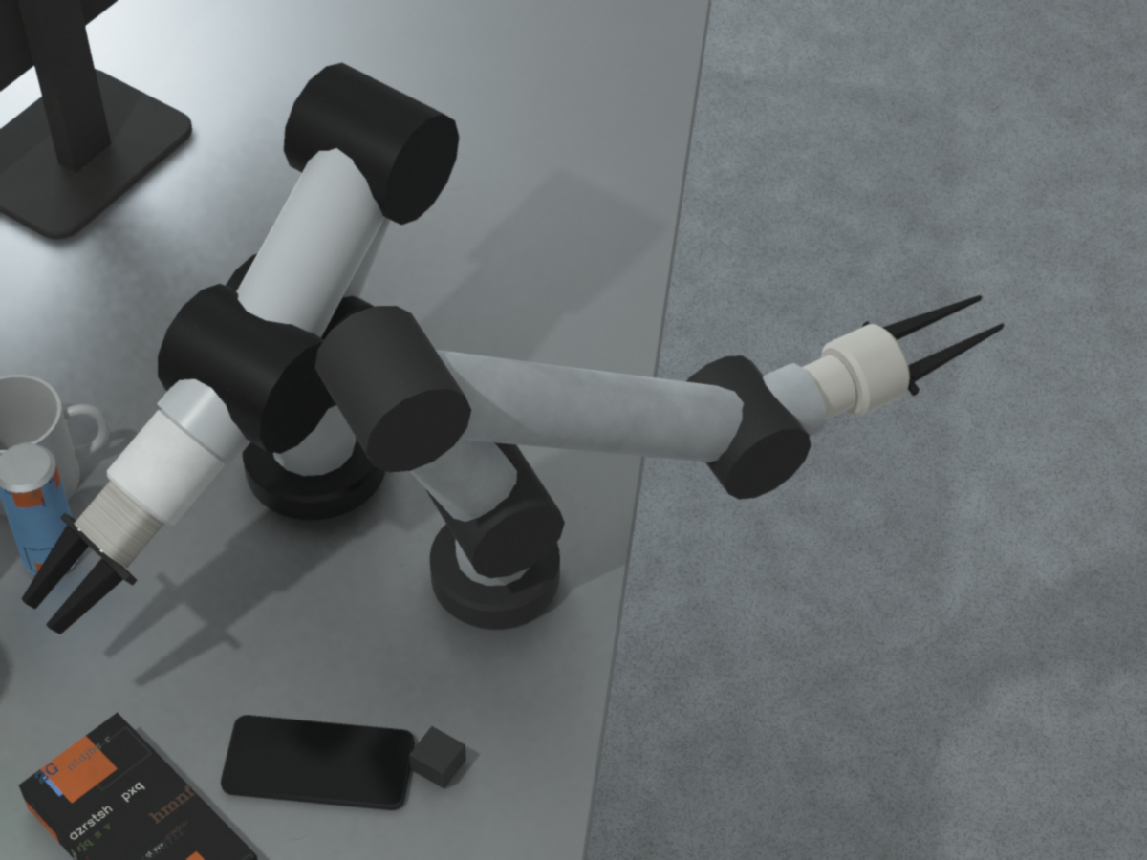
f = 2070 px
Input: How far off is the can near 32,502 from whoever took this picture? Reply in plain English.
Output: Roughly 1.78m from the viewpoint.
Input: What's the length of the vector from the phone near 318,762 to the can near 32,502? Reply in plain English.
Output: Roughly 0.33m.
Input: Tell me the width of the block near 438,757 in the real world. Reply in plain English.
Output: That'd be about 0.04m.
